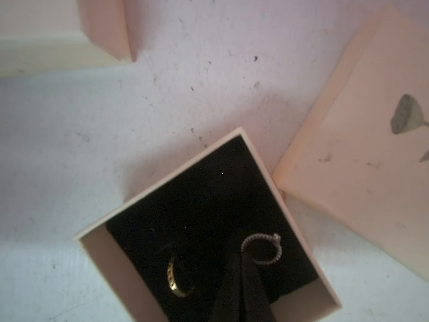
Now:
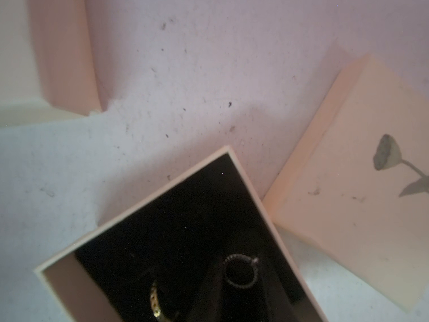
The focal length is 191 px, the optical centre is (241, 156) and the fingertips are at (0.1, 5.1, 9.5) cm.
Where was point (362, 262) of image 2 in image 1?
[376, 229]
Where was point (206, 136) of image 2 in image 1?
[230, 91]
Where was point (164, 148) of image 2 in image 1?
[189, 101]
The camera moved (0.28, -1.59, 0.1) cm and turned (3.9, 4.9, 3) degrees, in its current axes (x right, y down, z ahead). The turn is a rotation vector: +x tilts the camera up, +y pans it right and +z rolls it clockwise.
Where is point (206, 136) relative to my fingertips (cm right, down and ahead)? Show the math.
In image 1: (230, 91)
Lens distortion: small
Corrected for the turn = (230, 91) rotated by (-3.9, -4.9, -3) degrees = (211, 106)
Disparity in y = 106 - 136 = -30 px
Pixels from centre = 106 - 156 = -50 px
Depth = (focal length × move down - pixels from centre × move ahead) / disparity = (191 × (-1.59) - (-50) × 0.1) / (-30) = (-303.69 - (-5)) / (-30) = -298.69 / (-30) = 10.0 cm
Right of the camera = (x - centre x) × depth / focal length = (206 - 241) × 10.0 / 191 = -1.8 cm
Down from the camera = (y - centre y) × depth / focal length = (136 - 156) × 10.0 / 191 = -1.0 cm
Offset = (right, down, depth) - fingertips = (-1.8, -1.0, 10.0) - (0.1, 5.1, 9.5) = (-1.9, -6.1, 0.5) cm
Would the fingertips close on that exact spot? no
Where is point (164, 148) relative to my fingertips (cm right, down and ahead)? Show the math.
In image 1: (189, 101)
Lens distortion: small, but non-square pixels can throw off triangulation
Depth by eye ≈ 10.6 cm
Right of the camera = (x - centre x) × depth / focal length = (164 - 241) × 10.6 / 191 = -4.3 cm
Down from the camera = (y - centre y) × depth / focal length = (148 - 156) × 10.6 / 191 = -0.4 cm
Offset = (right, down, depth) - fingertips = (-4.3, -0.4, 10.6) - (0.1, 5.1, 9.5) = (-4.4, -5.5, 1.1) cm
Would the fingertips close on that exact spot? no
